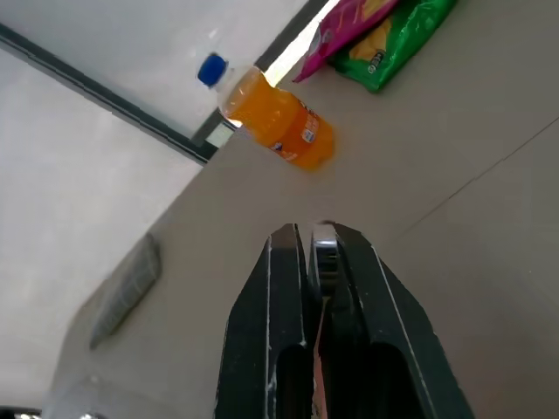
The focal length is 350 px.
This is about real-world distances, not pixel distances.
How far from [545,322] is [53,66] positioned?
2.746 feet

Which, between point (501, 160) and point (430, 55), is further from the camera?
point (430, 55)

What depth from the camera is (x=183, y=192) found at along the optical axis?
0.71 m

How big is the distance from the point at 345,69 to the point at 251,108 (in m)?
0.14

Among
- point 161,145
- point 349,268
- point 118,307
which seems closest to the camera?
point 349,268

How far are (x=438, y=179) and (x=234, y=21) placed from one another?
54.9cm

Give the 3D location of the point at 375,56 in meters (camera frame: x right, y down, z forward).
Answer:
(0.104, -0.164, 0.365)

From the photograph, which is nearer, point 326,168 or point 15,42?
point 326,168

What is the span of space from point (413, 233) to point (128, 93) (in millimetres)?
675

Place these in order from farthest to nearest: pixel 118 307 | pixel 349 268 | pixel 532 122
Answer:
pixel 118 307
pixel 532 122
pixel 349 268

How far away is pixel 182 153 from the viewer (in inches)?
31.99

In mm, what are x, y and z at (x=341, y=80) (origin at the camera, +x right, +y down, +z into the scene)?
(83, -167, 445)

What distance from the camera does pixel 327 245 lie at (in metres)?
0.08

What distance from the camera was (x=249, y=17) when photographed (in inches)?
25.64

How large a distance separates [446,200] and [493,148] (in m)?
0.05

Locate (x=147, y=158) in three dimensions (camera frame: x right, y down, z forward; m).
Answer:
(-0.311, -0.127, 0.833)

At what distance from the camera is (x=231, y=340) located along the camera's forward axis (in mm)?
60

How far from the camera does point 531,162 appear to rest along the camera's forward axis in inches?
8.78

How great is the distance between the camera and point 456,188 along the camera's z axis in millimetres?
254

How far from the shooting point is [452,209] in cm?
25.0

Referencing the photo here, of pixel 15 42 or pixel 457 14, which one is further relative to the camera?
pixel 15 42

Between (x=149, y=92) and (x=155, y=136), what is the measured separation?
10.0 centimetres

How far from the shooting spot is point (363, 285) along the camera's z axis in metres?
0.07
